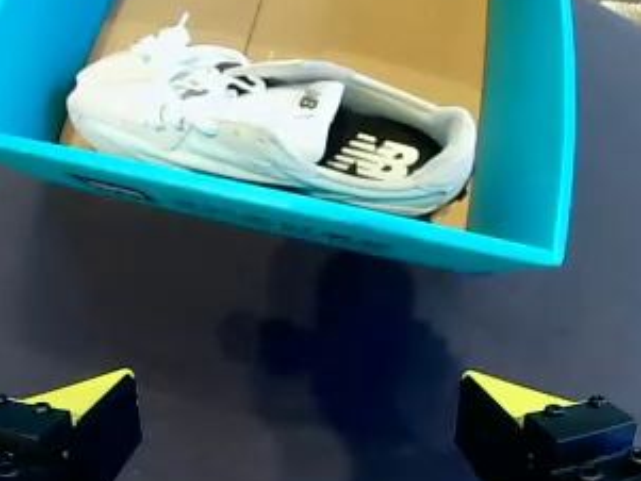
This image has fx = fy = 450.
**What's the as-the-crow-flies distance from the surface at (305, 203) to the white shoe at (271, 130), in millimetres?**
Estimated: 50 millimetres.

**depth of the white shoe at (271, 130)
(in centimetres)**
23.1 centimetres.

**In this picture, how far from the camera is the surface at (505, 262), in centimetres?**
That's 23.4 centimetres.

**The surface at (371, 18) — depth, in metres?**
Somewhere near 0.362 metres.

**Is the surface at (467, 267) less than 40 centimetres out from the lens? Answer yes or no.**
yes

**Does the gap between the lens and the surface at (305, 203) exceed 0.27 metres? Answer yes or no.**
no

